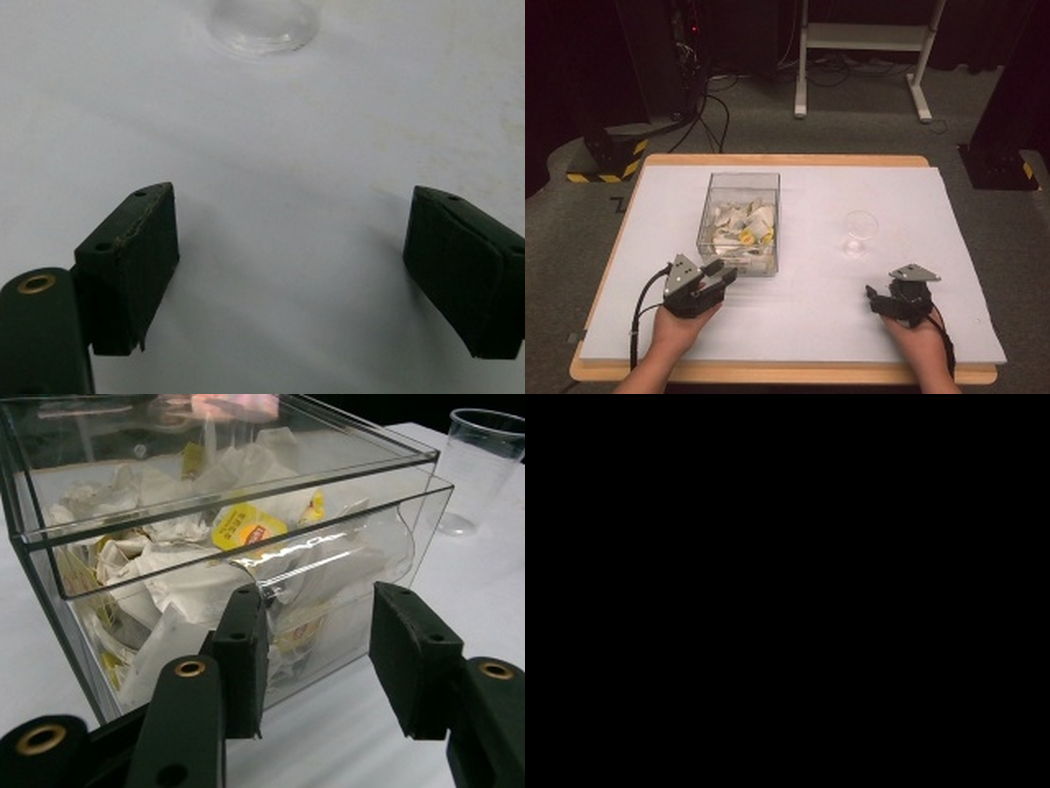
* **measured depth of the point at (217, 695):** 2.5 inches
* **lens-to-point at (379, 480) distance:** 5.8 inches
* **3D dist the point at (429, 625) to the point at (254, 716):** 1.7 inches
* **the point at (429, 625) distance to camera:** 3.0 inches
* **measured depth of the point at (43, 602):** 3.1 inches
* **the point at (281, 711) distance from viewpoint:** 7.0 inches
